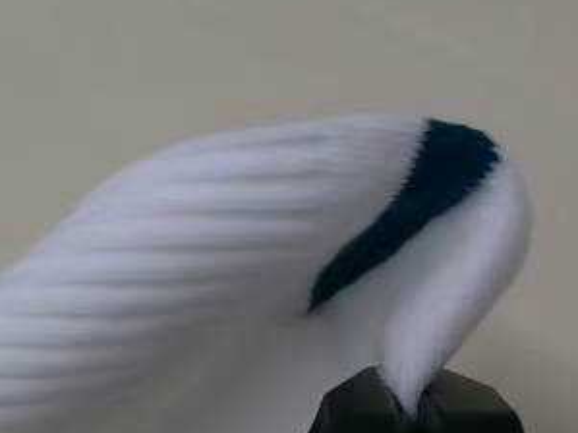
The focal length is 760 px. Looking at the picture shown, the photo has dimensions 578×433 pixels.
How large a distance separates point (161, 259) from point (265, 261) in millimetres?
10

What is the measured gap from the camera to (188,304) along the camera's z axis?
0.079 metres

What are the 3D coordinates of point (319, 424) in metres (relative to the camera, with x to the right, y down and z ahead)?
(0.003, 0.020, 0.071)

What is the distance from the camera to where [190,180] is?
77 mm

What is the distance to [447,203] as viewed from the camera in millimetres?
82

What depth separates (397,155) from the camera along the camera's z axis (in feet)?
0.270

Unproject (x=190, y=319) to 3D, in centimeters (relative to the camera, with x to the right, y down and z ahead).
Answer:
(-1.1, 1.1, 8.1)

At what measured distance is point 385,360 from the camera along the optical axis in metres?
0.085

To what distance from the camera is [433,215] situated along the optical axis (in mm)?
82

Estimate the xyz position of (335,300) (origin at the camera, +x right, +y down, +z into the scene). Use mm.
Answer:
(5, 10, 90)

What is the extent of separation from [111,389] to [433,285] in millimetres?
38

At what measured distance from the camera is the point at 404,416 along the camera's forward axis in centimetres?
7.4

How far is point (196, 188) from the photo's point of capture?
0.250 feet

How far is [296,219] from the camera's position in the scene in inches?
3.20
